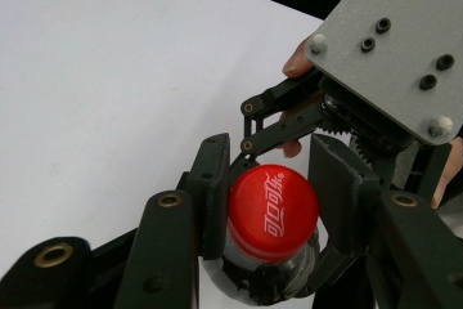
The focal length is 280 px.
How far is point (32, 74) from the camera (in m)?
0.308
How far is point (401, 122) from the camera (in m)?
0.103
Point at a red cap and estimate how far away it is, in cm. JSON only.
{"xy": [272, 204], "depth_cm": 9.4}
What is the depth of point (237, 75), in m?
0.367
